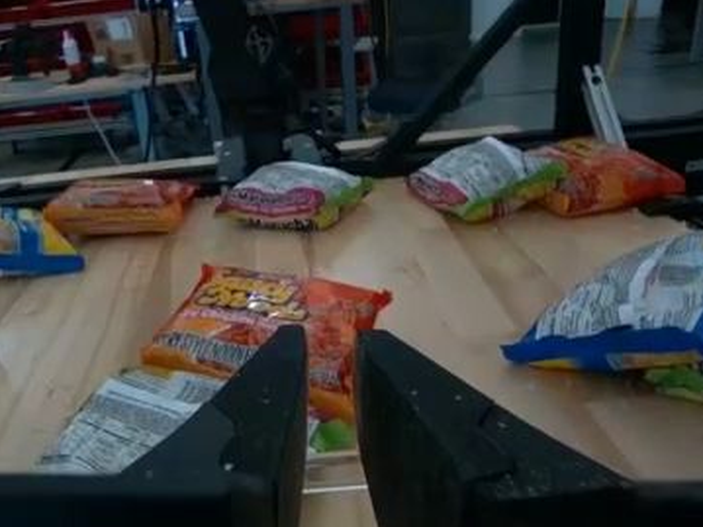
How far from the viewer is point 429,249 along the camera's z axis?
0.580 m

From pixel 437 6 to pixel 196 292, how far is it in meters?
4.148

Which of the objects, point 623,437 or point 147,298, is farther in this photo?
point 147,298

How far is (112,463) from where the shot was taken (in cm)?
29.8

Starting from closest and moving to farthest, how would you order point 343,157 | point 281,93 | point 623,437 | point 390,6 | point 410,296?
point 623,437 < point 410,296 < point 281,93 < point 343,157 < point 390,6

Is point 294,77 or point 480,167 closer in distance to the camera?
point 480,167

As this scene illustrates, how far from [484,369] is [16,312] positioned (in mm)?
376

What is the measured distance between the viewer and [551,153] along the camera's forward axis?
27.00 inches

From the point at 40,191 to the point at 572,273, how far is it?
0.641 meters

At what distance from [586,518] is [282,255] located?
54.7 centimetres

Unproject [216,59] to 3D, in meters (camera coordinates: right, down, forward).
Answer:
(-0.144, -0.217, 0.658)

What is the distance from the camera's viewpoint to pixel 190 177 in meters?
0.800

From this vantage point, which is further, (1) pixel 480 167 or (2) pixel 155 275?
(1) pixel 480 167

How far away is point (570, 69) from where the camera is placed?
2.528 feet

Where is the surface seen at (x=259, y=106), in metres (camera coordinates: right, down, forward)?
(-0.107, -0.180, 0.718)

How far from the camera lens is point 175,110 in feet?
10.429

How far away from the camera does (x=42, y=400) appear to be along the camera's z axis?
39.4cm

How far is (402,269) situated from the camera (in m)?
0.549

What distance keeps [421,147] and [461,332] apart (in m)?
0.401

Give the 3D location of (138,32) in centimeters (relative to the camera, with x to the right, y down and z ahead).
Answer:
(-100.1, -108.4, 284.9)

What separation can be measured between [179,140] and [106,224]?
8.935 feet

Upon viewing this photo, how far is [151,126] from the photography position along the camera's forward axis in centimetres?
287.7

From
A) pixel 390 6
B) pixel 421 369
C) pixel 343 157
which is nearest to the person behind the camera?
pixel 421 369
